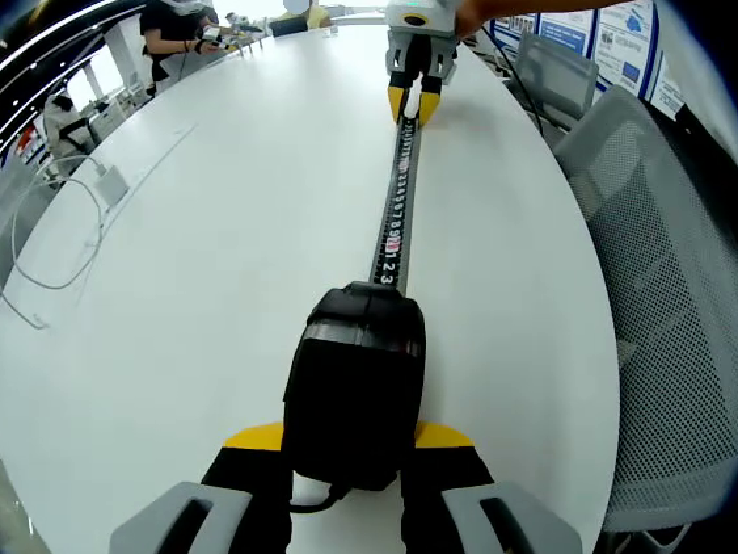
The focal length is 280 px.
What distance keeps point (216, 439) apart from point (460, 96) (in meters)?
0.561

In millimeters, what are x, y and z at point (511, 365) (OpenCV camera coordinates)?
(96, 57, 161)

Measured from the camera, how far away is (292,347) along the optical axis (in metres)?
0.172

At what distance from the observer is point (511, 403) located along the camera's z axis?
0.148 m

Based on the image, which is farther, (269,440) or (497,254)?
(497,254)

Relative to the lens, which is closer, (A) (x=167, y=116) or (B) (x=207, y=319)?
(B) (x=207, y=319)

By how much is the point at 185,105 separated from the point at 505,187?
0.748 m

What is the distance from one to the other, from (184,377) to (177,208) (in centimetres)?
20.2

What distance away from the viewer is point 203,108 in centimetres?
45.0

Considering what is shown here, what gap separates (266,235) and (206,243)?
6.2 centimetres

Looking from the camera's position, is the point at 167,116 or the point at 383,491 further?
the point at 167,116

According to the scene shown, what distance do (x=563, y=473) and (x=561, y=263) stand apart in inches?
6.75

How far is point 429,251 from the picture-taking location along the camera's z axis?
210 millimetres

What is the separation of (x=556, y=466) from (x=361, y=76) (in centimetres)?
64.1

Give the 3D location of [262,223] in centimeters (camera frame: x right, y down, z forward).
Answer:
(-9.4, -4.8, 23.2)

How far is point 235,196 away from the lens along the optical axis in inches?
10.11

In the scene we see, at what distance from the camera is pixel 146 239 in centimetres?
23.6

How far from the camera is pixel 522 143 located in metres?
0.309

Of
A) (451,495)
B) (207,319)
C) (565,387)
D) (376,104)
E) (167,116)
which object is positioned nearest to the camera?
(451,495)

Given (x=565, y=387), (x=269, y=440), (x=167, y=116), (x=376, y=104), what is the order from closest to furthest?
1. (x=269, y=440)
2. (x=565, y=387)
3. (x=376, y=104)
4. (x=167, y=116)

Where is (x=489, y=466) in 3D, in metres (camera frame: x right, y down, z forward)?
(0.075, 0.113, 0.128)

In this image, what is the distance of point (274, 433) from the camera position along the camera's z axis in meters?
0.088

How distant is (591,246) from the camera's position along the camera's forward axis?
0.214 meters
